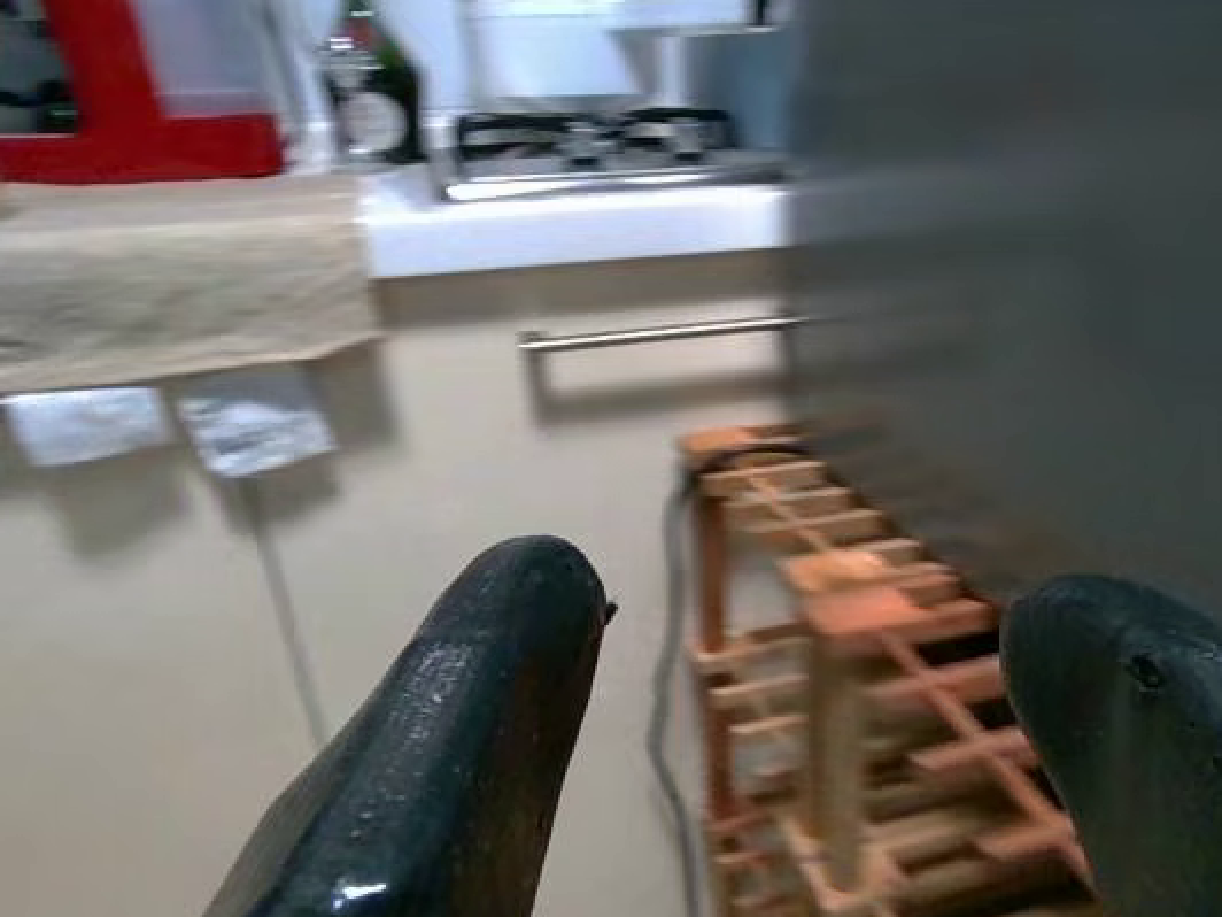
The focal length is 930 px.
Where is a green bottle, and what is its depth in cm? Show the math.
Position in the image: (370, 72)
Edge pixels: (324, 75), (416, 71)
Apparent span = sqrt((416 - 324)**2 + (75 - 71)**2) = 92 px
Real span ~ 8.9 cm
Distance = focal length * real span / apparent span = 930 * 8.9 / 92 = 90.0 cm
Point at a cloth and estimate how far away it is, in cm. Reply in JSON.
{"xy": [129, 281], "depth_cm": 53.3}
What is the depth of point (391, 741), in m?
0.06
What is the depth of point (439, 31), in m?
0.92
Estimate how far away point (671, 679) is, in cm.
79.3
